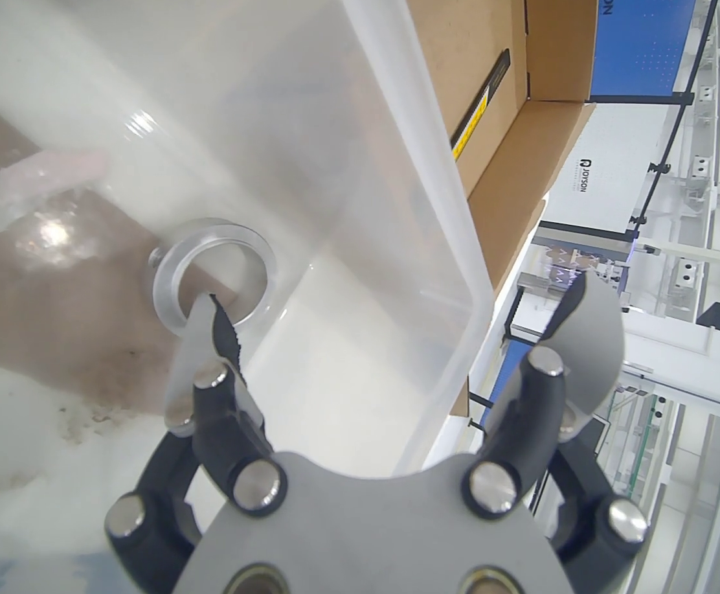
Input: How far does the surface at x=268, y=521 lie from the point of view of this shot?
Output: 5.7 cm
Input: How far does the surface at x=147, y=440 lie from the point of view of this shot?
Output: 14.0 cm
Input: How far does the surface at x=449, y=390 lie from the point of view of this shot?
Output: 12.6 cm
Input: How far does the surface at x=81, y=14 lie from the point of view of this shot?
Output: 7.4 cm
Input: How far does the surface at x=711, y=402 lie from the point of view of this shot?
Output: 290.9 cm
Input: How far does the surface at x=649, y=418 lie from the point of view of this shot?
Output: 396.8 cm
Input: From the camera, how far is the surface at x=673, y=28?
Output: 128.1 cm
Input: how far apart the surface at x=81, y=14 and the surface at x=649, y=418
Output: 594.2 cm
